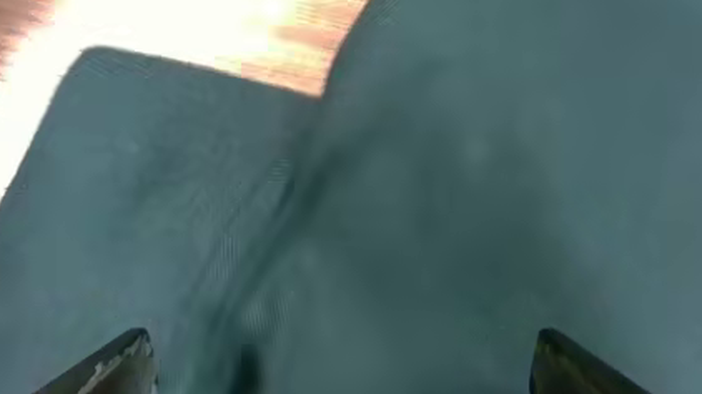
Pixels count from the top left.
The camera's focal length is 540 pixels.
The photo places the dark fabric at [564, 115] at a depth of 172 millimeters.
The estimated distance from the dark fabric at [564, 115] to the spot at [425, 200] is 55 millimeters.
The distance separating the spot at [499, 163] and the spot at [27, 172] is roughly 130 millimeters.
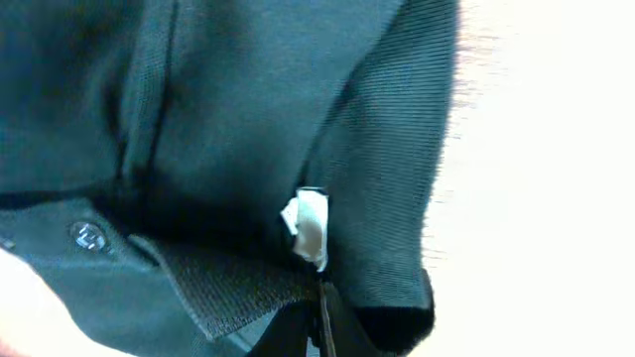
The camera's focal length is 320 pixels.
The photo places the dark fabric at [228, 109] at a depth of 134 millimeters.
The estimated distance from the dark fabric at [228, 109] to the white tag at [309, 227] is 59 millimeters.
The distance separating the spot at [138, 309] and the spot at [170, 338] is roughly 21 millimeters.
